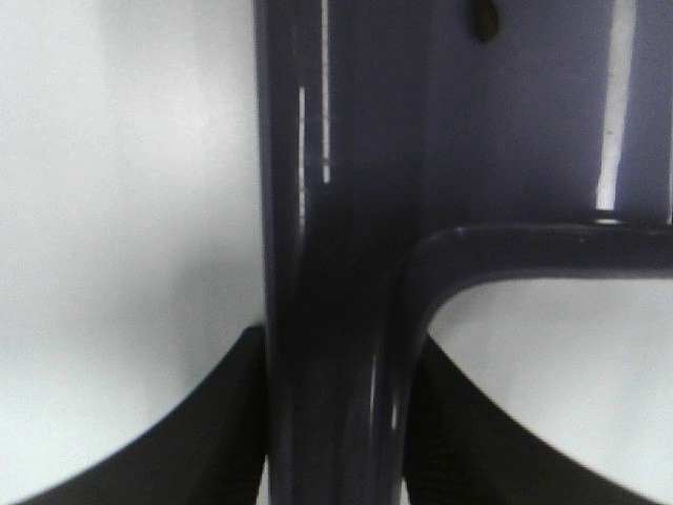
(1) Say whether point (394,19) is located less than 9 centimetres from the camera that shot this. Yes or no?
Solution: no
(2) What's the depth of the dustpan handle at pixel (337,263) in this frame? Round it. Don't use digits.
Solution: thirteen centimetres
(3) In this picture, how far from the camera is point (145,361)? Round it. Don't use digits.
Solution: thirteen centimetres
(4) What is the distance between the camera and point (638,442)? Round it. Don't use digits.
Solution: fifteen centimetres
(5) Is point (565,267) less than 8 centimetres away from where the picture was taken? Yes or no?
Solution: no
